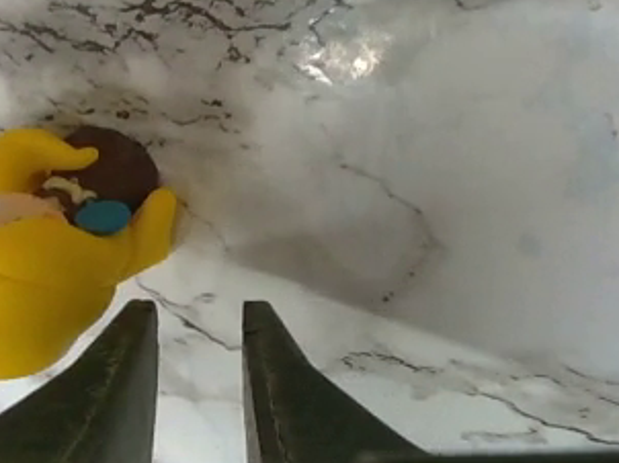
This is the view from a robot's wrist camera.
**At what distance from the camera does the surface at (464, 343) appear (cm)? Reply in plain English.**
Looking through the camera, the surface at (464, 343) is about 15.3 cm away.

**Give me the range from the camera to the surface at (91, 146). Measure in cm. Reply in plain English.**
The surface at (91, 146) has a depth from the camera of 16.1 cm.

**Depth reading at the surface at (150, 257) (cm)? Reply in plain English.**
The surface at (150, 257) lies at roughly 15.6 cm from the camera.

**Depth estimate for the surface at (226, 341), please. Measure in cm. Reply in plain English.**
In camera coordinates, the surface at (226, 341) has a depth of 17.6 cm.

